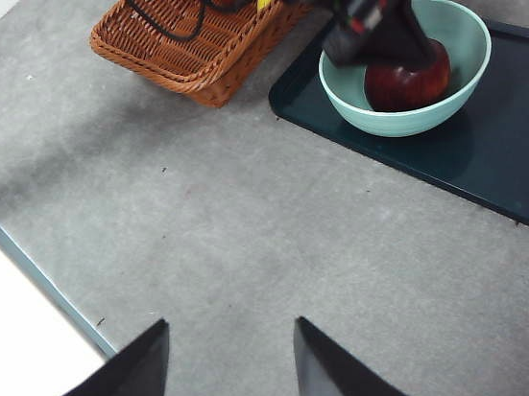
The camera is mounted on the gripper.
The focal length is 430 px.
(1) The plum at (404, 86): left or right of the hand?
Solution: Right.
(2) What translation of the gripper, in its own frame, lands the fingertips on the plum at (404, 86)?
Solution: 0.129 metres right, 0.054 metres up and 0.233 metres forward.
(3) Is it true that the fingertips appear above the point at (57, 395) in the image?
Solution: Yes.
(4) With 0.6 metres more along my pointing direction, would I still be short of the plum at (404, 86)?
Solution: No.
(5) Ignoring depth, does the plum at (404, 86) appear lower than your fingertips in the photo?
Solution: No.
